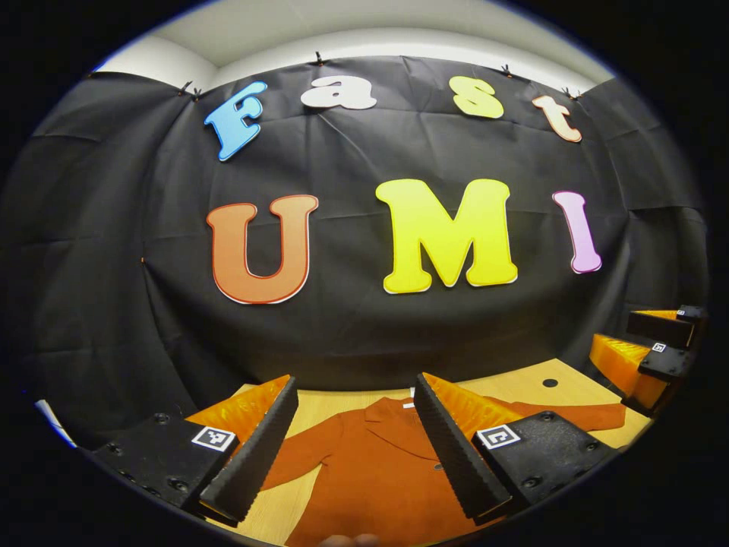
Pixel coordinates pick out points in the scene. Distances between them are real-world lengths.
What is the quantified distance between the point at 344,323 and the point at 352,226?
263mm

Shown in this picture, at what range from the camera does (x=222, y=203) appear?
56.4cm

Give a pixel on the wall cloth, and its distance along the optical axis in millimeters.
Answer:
(361,334), 574 millimeters

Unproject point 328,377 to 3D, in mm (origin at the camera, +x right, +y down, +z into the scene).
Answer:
(-99, 326, 611)

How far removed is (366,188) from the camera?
1.857 ft

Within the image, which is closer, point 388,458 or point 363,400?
point 388,458

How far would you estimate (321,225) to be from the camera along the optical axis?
0.57m

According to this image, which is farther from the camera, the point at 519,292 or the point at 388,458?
the point at 519,292

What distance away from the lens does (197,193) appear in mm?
558

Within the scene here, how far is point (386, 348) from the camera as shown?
0.58 meters

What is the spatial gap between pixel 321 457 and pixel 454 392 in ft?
1.48

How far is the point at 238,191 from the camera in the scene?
56.6cm

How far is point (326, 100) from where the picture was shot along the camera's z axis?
1.831 feet

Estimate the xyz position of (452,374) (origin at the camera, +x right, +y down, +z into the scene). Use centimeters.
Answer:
(25.2, 32.2, 59.8)

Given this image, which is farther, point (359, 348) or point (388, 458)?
point (359, 348)

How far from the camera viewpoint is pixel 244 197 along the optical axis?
1.861 ft

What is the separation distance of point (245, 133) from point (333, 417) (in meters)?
0.94

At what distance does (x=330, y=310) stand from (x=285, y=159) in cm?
47.3
